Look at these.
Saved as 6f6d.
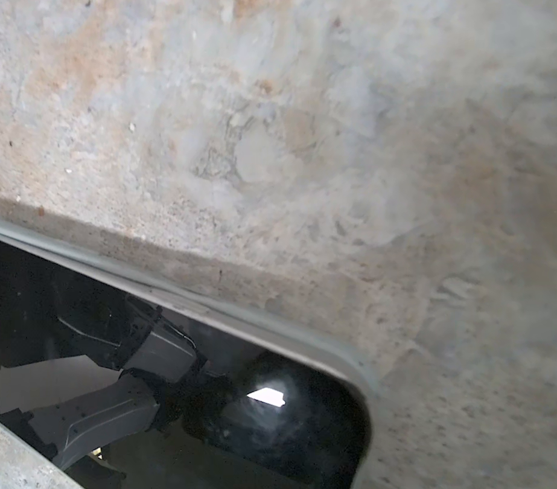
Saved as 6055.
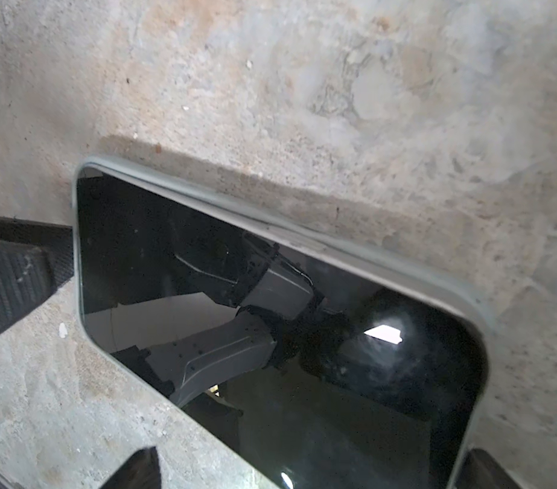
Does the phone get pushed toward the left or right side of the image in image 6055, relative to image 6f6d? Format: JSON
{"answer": "right"}
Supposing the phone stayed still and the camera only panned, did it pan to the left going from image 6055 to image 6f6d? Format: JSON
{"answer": "no"}
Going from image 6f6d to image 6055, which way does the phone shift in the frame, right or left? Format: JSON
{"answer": "right"}
